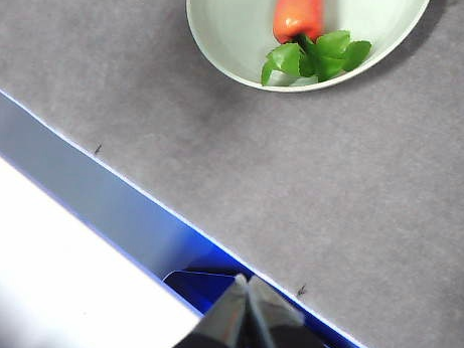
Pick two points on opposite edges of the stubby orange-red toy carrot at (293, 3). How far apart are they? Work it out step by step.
True size ≈ 3.4 cm
Opposite edges: (277, 3), (322, 3)
Size in pixels = 322 − 277 = 45 px
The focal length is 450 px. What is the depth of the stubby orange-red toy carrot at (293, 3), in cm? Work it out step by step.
Distance from the camera = focal length × true size ÷ size in pixels = 450 × 3.4 ÷ 45 = 34.0 cm
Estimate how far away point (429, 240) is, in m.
0.31
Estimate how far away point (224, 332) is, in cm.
9.7
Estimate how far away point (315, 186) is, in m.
0.34
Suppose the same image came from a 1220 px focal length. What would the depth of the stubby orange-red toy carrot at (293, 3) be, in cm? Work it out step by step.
Distance from the camera = focal length × true size ÷ size in pixels = 1220 × 3.4 ÷ 45 = 92.2 cm
